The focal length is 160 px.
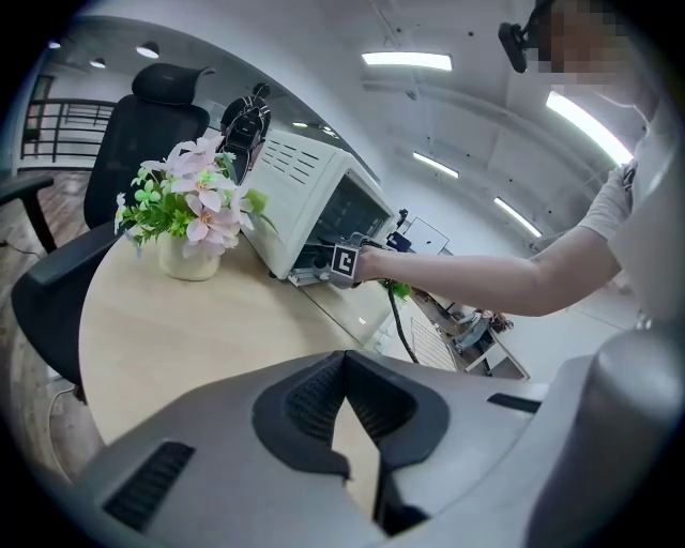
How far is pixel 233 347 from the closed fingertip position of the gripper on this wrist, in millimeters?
164

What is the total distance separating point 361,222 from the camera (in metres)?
0.56

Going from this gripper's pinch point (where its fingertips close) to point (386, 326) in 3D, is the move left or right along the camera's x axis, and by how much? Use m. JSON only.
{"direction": "right", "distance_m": 0.115}

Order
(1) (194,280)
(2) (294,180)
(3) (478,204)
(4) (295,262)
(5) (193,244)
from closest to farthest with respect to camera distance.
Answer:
(5) (193,244), (1) (194,280), (2) (294,180), (4) (295,262), (3) (478,204)

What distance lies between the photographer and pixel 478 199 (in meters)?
3.46

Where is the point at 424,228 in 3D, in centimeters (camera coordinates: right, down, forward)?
(239.9, -133.7, 433.7)

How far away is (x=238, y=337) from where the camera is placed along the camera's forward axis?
7.34 inches

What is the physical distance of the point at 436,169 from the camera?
3.75m

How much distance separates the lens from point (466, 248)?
3.79 meters

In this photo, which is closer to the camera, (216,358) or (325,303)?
(216,358)

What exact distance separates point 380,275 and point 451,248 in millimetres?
4847

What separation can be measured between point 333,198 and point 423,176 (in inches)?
203.93

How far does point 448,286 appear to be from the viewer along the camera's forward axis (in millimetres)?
224

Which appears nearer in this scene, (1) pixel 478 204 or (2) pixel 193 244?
(2) pixel 193 244

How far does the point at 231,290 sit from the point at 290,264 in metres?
0.11

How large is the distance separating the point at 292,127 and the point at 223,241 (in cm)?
476.6

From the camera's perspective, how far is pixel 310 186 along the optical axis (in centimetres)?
23.7

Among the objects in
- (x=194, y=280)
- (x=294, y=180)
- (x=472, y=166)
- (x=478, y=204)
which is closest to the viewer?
(x=194, y=280)

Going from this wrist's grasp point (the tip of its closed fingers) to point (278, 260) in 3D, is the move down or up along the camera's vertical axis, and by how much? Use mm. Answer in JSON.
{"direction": "up", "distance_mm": 78}

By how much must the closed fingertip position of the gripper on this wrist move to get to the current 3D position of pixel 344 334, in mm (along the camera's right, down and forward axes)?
(-5, 68, 202)

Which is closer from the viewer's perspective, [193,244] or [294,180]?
[193,244]

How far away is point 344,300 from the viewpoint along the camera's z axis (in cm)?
41.7

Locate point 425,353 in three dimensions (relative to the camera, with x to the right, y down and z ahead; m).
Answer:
(0.245, 0.236, 0.418)

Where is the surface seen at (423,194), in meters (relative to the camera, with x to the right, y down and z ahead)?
(2.440, -2.415, 4.283)

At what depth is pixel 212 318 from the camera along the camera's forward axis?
18.2cm

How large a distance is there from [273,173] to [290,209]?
10.3cm

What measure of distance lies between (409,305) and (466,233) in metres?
4.58
